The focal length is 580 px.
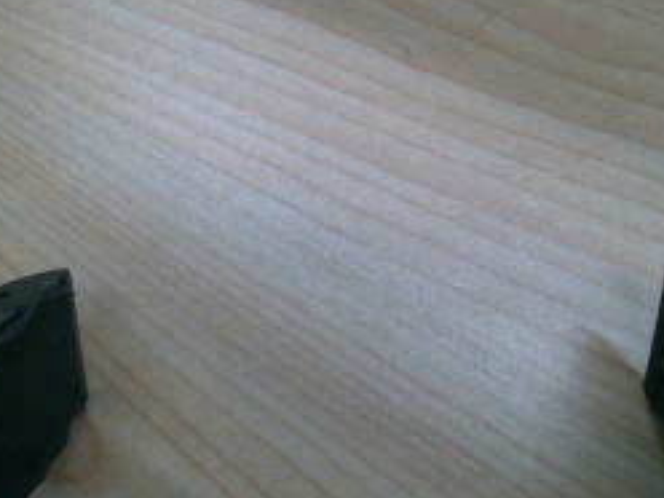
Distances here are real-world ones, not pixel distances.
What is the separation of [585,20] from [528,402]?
9.1cm

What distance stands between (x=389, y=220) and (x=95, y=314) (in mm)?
55

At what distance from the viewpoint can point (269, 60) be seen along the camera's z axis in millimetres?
127

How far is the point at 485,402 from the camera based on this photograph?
9.6 centimetres

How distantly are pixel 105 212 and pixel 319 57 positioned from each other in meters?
0.057

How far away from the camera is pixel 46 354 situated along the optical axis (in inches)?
2.81

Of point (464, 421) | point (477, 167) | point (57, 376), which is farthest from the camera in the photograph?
point (477, 167)

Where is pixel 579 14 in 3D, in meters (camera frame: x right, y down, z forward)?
(0.057, -0.054, 0.136)

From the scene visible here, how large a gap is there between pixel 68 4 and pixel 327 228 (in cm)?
8.5

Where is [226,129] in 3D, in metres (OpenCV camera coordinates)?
(-0.022, -0.024, 0.118)

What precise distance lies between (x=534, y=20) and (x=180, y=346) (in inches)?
4.19

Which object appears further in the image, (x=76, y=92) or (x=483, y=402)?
(x=76, y=92)

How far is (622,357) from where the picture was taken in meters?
0.100

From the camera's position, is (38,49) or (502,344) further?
(38,49)

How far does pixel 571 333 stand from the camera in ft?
0.333

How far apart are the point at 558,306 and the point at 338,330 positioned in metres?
0.039

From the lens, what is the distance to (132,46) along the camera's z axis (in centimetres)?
12.7

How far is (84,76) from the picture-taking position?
12.3cm

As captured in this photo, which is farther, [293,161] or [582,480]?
[293,161]

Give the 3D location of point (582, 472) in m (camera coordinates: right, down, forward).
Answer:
(0.039, 0.035, 0.091)

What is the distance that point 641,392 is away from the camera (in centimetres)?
9.7

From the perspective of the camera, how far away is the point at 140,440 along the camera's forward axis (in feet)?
0.298

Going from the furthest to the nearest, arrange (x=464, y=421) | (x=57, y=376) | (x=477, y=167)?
(x=477, y=167) → (x=464, y=421) → (x=57, y=376)
